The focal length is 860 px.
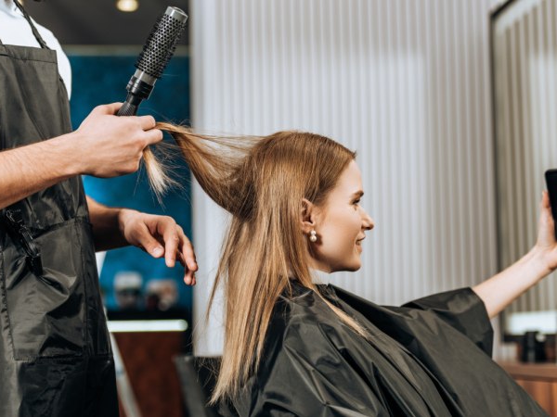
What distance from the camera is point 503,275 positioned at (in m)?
2.11

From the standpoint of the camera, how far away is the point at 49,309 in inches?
57.5

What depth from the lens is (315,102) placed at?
13.1ft

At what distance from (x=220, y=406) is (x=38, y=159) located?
0.70m

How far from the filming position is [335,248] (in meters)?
1.87

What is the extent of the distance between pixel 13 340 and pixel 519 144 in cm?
279

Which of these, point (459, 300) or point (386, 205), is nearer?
point (459, 300)

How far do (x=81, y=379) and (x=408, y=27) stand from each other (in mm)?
3005

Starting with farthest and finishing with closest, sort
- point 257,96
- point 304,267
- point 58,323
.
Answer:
point 257,96
point 304,267
point 58,323

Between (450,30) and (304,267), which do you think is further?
(450,30)

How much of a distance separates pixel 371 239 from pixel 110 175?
270 centimetres

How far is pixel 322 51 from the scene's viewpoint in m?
4.01

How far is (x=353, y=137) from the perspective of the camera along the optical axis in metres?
3.98

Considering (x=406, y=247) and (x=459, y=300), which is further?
(x=406, y=247)

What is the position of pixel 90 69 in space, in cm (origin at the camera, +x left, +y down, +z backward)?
(161, -120, -734)

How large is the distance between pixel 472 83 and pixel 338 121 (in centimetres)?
68

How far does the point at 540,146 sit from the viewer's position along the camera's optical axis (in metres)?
3.48

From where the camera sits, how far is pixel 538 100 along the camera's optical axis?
3.49 meters

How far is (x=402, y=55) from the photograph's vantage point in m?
4.07

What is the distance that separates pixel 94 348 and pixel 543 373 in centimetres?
172

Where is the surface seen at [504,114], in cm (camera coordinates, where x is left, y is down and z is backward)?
(-103, -43, -390)

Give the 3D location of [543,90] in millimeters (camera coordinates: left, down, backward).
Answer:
(-1065, -476, -3437)

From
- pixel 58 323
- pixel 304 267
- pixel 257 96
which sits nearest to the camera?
pixel 58 323
